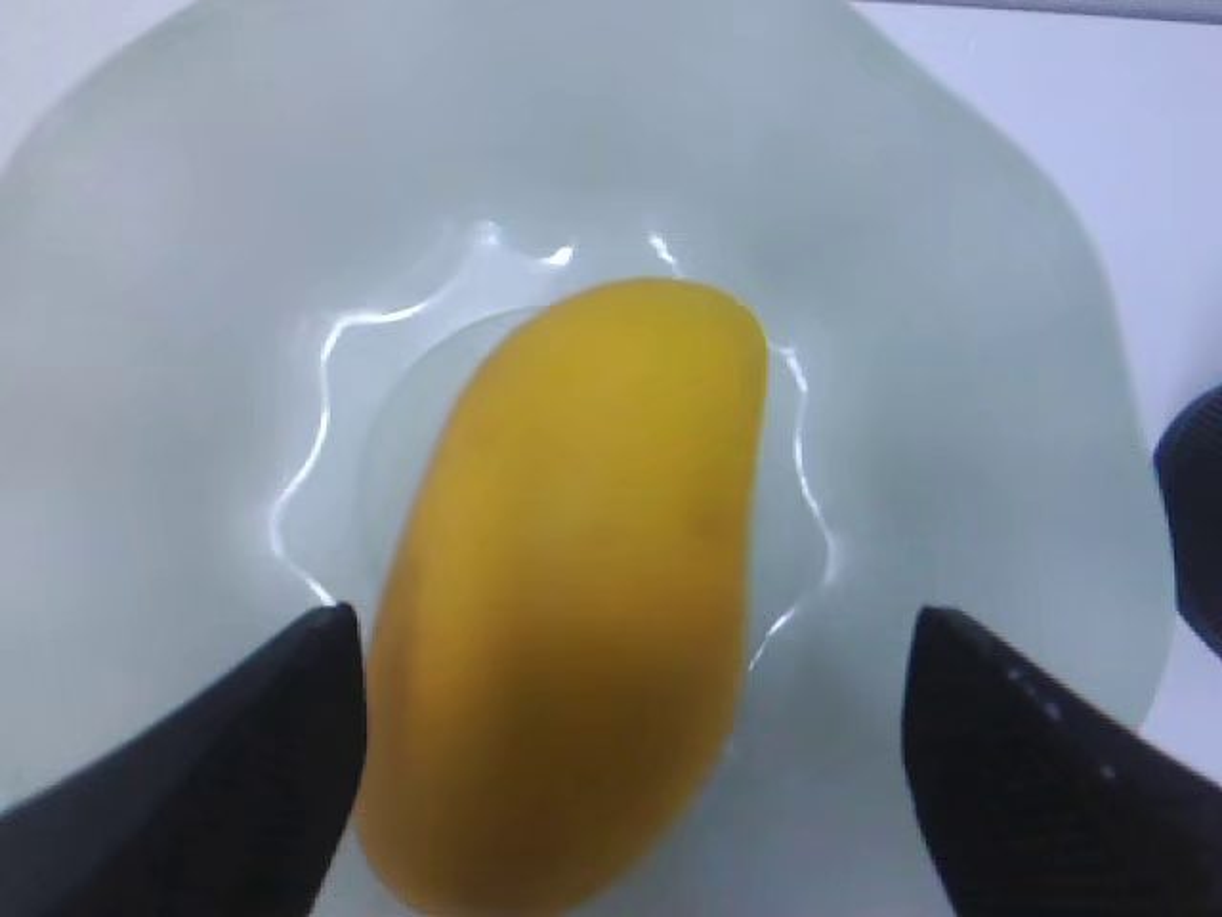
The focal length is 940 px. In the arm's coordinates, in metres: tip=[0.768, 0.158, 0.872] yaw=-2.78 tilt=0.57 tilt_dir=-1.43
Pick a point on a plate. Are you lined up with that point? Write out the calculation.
Plate: pixel (277, 228)
Where the gripper would land: (570, 659)
Gap right in the picture ≈ -0.063 m
Gap up in the picture ≈ 0.086 m
Picture right, in the arm's axes = (cos(yaw), sin(yaw)) = (cos(-2.78), sin(-2.78)) = (-0.935, -0.354)
Picture up, in the arm's axes = (-sin(yaw), cos(yaw)) = (0.354, -0.935)
Move = gap right × picture right + gap up × picture up = -0.063 × (-0.935, -0.354) + 0.086 × (0.354, -0.935) = (0.089, -0.058) m
New position = tip + move = (0.768, 0.158) + (0.089, -0.058) = (0.857, 0.100) m
Distance to move = √(0.089² + (-0.058)²) = 0.106 m
Lined up (within 0.02 m)? 0.106 ≥ 0.02, so no
